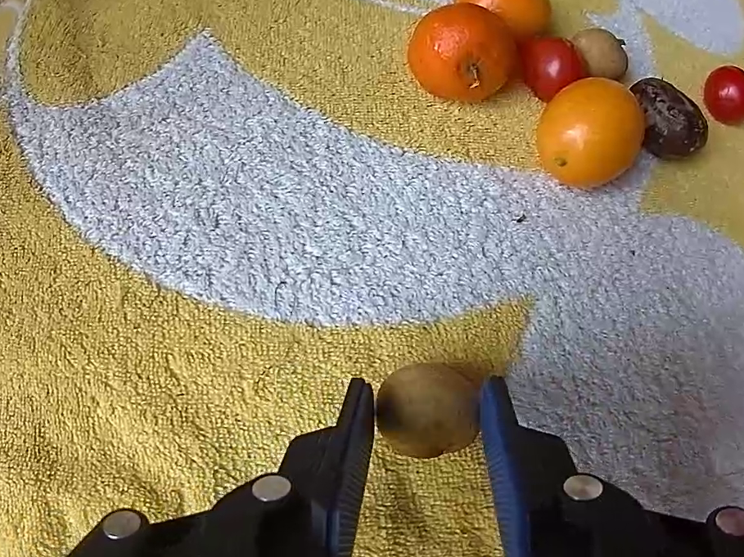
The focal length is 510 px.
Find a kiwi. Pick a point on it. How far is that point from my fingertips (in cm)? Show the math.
Where the fingertips would meet: at (425, 396), depth ~ 13.1 cm
Kiwi: at (424, 402), depth ~ 12.3 cm
Forward = object depth - fingertip depth = 12.3 - 13.1 = -0.8 cm
Right of the fingertips ~ 0.0 cm
Down from the fingertips ~ -0.1 cm
Total distance = sqrt(forward**2 + right**2 + down**2) = sqrt((-0.8)**2 + 0.0**2 + (-0.1)**2) = 0.8 cm
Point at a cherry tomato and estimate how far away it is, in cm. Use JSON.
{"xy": [728, 92], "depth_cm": 21.0}
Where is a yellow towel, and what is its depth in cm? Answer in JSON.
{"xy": [142, 183], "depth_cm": 15.3}
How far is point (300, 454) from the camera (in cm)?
9.3
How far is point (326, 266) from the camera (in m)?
0.16
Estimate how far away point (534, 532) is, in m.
0.07
